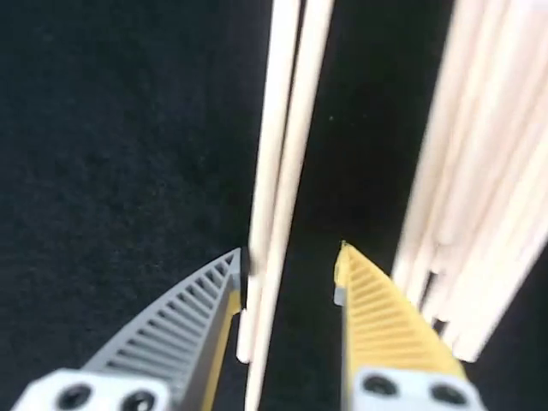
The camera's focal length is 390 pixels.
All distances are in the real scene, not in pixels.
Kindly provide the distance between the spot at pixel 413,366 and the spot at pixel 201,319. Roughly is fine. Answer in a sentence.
The segment joining the spot at pixel 413,366 and the spot at pixel 201,319 has a length of 50 mm.
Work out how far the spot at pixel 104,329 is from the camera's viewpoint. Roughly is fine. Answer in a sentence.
The distance from the camera to the spot at pixel 104,329 is 144 mm.
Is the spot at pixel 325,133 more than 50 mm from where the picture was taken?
Yes.
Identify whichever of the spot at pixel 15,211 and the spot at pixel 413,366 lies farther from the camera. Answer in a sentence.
As for the spot at pixel 15,211 and the spot at pixel 413,366, the farther away is the spot at pixel 15,211.
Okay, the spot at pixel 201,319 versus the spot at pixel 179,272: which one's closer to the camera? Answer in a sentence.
Comparing the spot at pixel 201,319 and the spot at pixel 179,272, the smaller distance from the camera belongs to the spot at pixel 201,319.
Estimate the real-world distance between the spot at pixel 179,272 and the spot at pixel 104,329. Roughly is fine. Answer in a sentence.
The straight-line distance between the spot at pixel 179,272 and the spot at pixel 104,329 is 39 mm.
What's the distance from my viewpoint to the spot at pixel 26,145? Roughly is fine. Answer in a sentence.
In camera coordinates, the spot at pixel 26,145 has a depth of 108 mm.
